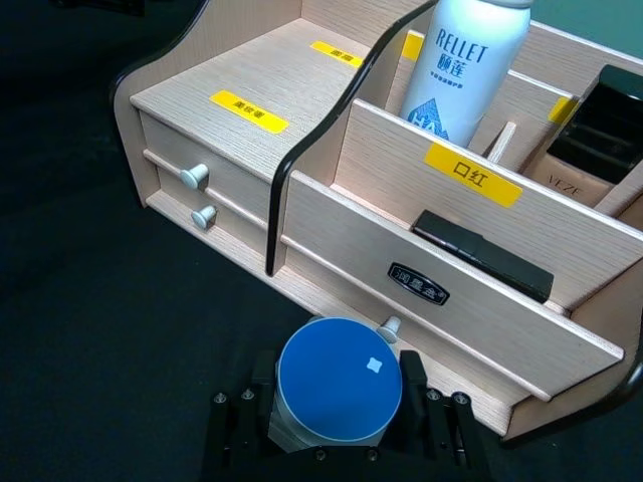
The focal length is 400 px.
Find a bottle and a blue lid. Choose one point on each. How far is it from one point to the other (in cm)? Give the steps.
Bottle: at (474, 39), depth ≈ 17.1 cm
Blue lid: at (338, 377), depth ≈ 14.7 cm
Gap across the image ≈ 15.1 cm
Depth gap = 17.1 − 14.7 = 2.4 cm
Total distance = √(gap across the image² + depth gap²) = √(15.1² + 2.4²) = 15.3 cm
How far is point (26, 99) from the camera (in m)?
0.333
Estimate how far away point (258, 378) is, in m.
0.143
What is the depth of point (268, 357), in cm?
15.1
